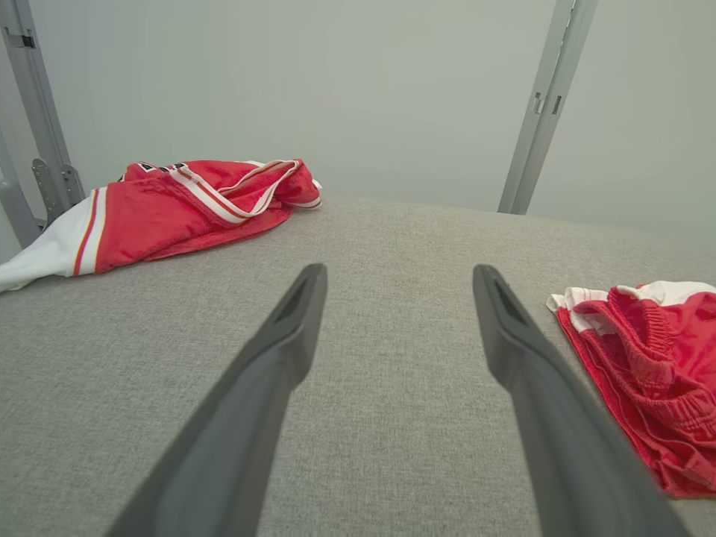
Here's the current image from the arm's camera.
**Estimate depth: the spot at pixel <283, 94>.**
Depth: 648 millimetres.

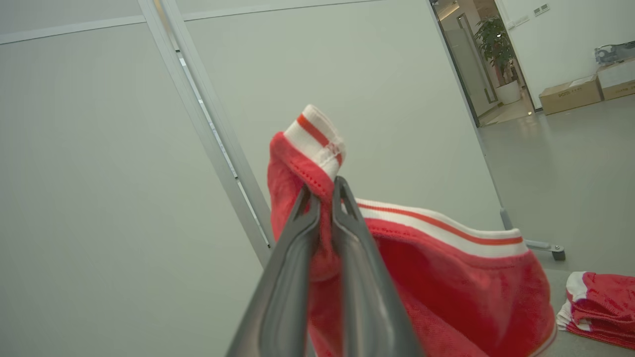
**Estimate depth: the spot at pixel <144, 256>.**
Depth: 440 millimetres.

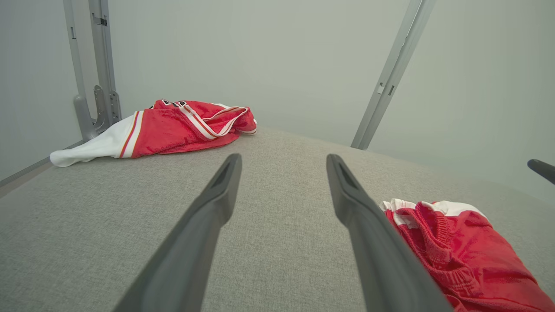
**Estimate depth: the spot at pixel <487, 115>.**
Depth: 700 millimetres.

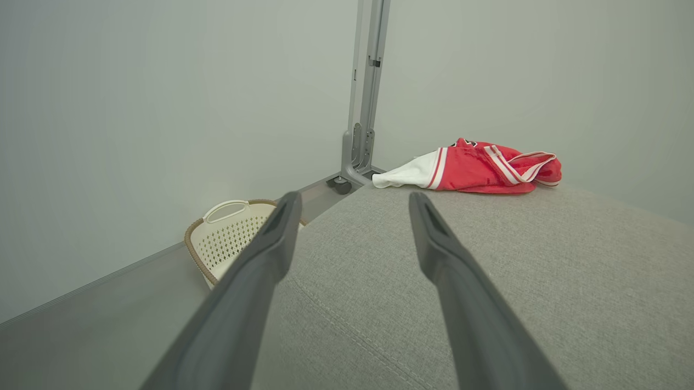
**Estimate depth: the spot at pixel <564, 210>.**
Depth: 371 millimetres.

